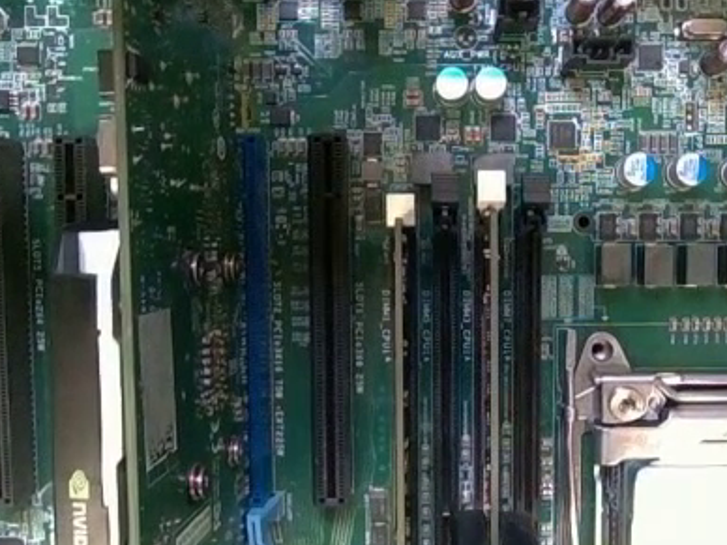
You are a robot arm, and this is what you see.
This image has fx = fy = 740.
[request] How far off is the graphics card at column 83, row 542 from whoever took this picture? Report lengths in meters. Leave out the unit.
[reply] 0.12
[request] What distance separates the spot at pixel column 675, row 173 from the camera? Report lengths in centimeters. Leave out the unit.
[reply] 17
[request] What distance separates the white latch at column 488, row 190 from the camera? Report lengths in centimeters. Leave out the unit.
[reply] 16
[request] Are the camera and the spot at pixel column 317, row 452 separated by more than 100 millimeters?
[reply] yep
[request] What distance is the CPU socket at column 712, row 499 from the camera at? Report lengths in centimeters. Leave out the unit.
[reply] 17
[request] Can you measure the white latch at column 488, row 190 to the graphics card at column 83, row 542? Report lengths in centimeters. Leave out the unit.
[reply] 11
